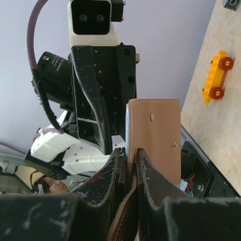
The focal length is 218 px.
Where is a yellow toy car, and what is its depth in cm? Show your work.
Position in the image: (217, 75)
Edges: (209, 102), (226, 51)
Apparent size = √((226 − 209)² + (102 − 51)²) = 54 px
True size ≈ 11.3 cm
Distance from the camera = focal length × true size ÷ apparent size = 218 × 11.3 ÷ 54 = 45.6 cm
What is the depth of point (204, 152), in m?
0.49
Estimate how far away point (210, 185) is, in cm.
42.1
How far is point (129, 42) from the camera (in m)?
0.72
